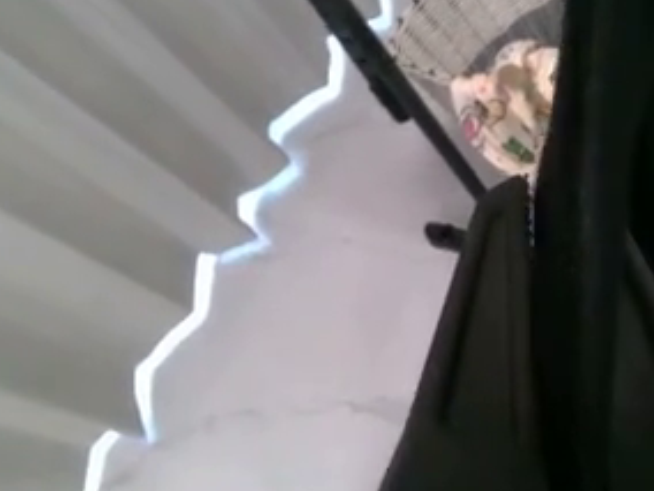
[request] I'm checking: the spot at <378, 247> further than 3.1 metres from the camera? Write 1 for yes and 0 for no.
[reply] 0
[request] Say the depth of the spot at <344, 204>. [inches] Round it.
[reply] 58 inches
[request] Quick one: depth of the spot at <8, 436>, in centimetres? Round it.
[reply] 131 centimetres
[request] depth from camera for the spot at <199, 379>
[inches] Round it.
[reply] 56 inches
